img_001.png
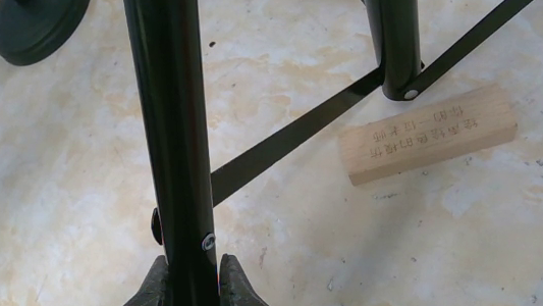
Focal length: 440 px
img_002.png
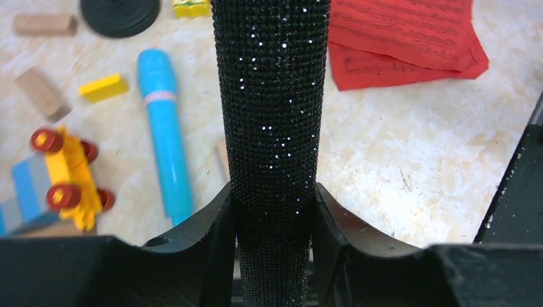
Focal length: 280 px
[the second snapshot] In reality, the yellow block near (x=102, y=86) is 2.5 centimetres wide.
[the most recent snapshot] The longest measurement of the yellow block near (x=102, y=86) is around 5.5 centimetres.
